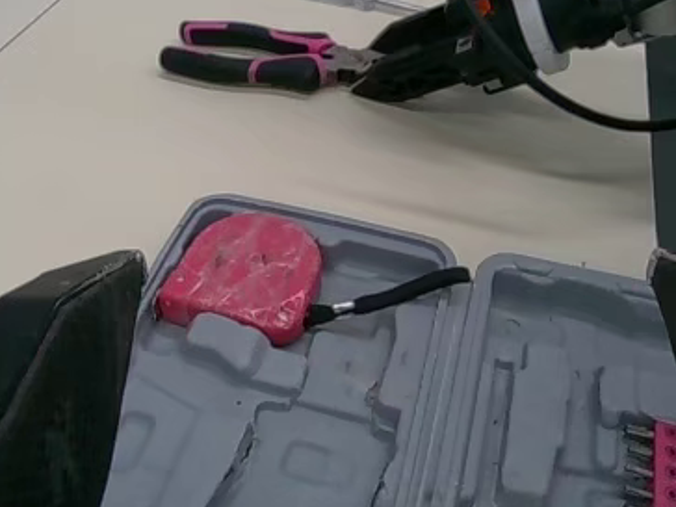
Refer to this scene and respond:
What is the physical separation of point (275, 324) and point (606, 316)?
0.133 metres

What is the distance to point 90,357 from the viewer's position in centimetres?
7.9

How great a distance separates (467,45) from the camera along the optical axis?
1.183 feet

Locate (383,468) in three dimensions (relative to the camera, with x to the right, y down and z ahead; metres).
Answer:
(0.016, 0.073, 0.256)

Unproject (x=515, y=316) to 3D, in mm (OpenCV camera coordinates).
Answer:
(71, 25, 295)

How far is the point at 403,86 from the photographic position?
1.310ft

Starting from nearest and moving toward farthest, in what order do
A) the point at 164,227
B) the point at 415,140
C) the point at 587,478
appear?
the point at 587,478 < the point at 164,227 < the point at 415,140

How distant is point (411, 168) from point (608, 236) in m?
0.101

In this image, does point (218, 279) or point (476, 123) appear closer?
point (218, 279)

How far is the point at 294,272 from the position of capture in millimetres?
300

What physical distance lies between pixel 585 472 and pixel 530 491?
0.99 inches

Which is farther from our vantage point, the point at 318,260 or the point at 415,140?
the point at 415,140

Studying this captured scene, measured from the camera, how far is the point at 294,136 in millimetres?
390

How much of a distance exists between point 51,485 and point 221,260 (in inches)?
9.28

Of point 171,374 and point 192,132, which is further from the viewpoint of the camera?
point 192,132

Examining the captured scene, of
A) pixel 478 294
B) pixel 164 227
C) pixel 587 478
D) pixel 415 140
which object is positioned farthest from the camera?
pixel 415 140

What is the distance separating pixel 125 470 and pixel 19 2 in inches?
14.59

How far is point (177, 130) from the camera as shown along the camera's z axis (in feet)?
1.286

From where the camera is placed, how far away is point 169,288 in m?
0.294

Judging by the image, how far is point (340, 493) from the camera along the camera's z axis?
250 millimetres

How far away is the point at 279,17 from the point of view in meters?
0.476

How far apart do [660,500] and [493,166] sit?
0.610 ft

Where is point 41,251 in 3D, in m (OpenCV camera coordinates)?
(-0.133, -0.001, 0.328)
